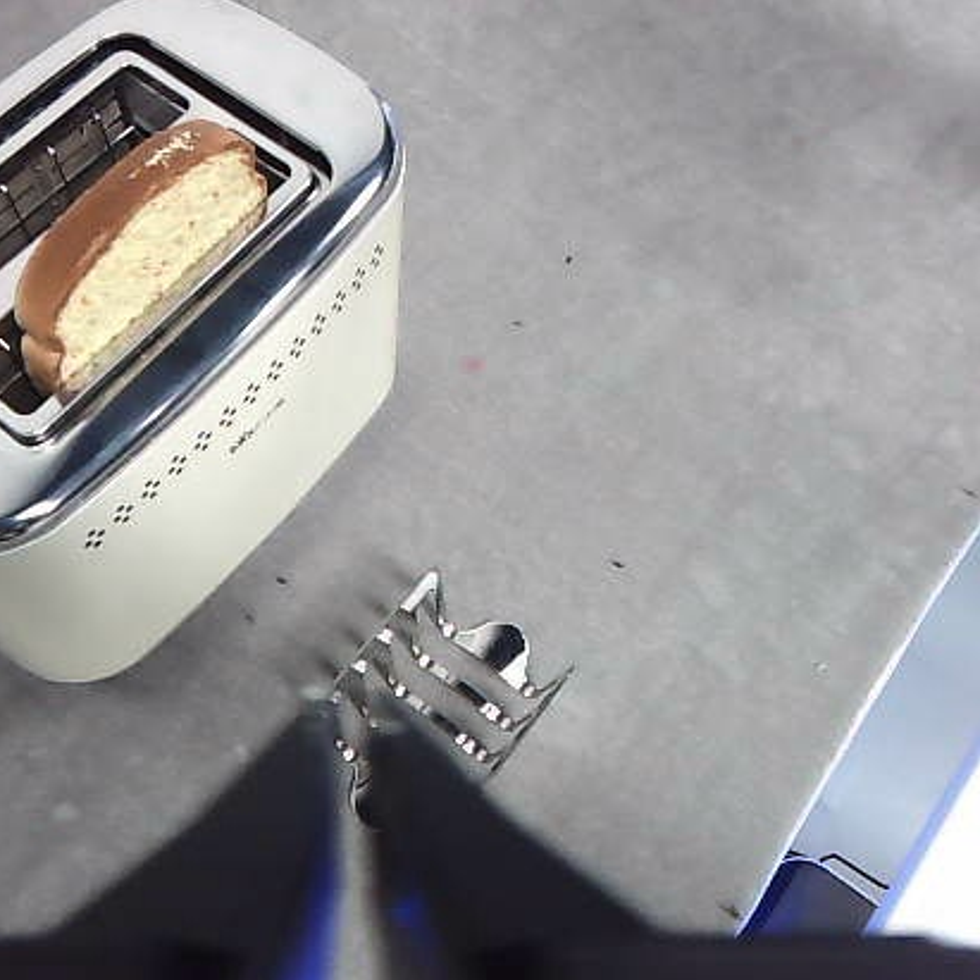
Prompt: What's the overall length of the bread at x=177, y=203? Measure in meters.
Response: 0.109 m.

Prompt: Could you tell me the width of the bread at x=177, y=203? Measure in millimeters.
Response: 47 mm.

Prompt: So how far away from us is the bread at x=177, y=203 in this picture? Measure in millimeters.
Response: 379 mm.

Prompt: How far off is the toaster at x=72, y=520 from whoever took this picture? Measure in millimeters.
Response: 368 mm.

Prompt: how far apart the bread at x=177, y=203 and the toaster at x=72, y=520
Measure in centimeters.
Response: 11.6 cm.

